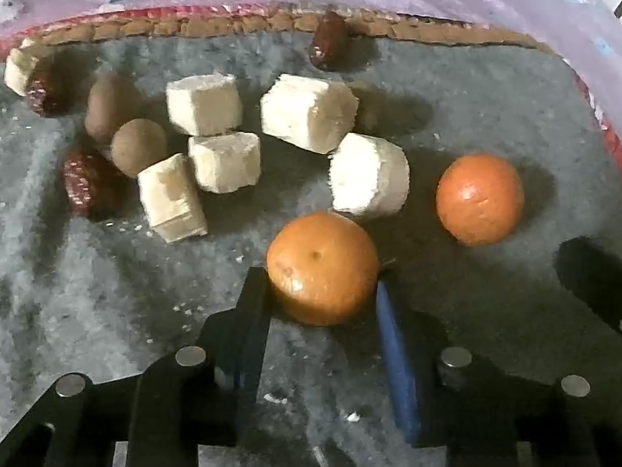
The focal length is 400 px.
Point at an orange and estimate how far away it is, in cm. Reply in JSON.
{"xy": [323, 262], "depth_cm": 11.1}
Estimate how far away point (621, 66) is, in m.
0.27
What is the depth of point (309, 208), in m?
0.15
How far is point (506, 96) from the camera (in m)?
0.20
